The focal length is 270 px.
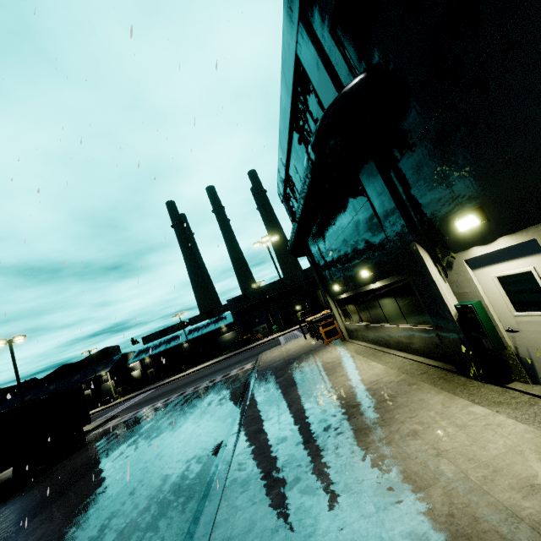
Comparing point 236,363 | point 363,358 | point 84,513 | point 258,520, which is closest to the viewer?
point 258,520

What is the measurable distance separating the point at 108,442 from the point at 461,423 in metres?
18.9

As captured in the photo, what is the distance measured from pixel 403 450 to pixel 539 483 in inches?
69.0

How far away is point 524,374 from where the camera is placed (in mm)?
4922

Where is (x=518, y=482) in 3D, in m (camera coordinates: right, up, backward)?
(2.85, -2.44, -3.11)

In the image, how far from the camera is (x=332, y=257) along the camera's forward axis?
529 inches

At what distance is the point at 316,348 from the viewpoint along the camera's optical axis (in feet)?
56.6

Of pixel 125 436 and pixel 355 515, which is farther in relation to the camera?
pixel 125 436

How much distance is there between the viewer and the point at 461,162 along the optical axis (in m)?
4.52

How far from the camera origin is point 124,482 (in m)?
8.80

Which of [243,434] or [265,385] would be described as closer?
[243,434]

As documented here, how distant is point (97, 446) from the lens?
1617 centimetres

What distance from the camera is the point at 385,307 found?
392 inches

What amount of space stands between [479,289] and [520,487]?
325 centimetres

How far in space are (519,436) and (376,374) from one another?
15.6 feet

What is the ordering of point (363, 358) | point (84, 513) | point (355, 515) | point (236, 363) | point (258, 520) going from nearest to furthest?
point (355, 515), point (258, 520), point (84, 513), point (363, 358), point (236, 363)

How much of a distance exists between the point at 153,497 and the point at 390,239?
30.5ft

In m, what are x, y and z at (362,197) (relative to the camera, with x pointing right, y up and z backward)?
(2.79, 2.23, -8.23)

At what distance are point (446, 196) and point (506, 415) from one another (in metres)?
3.90

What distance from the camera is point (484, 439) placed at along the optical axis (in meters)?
3.95

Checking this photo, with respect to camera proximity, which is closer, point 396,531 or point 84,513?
point 396,531

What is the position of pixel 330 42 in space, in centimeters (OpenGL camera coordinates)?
(151, 568, -675)

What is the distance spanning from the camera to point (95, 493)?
891cm
